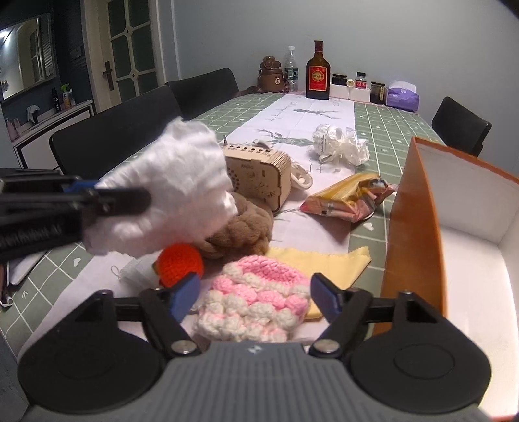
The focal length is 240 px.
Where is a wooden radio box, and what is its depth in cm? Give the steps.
Position in the image: (258, 172)
Edge pixels: (254, 197), (258, 146)
Size in pixels = √((258 - 254)² + (197 - 146)²) = 51 px
True size ≈ 6.6 cm
Distance = focal length × true size / size in pixels = 240 × 6.6 / 51 = 31.1 cm
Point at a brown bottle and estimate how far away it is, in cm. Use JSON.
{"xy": [318, 68], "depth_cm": 79.9}
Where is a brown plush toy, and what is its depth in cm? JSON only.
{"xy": [247, 235], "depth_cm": 23.1}
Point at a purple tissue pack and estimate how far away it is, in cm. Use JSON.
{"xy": [401, 98], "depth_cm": 80.1}
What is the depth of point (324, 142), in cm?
41.1
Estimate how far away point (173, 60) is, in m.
1.125
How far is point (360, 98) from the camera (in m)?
0.883
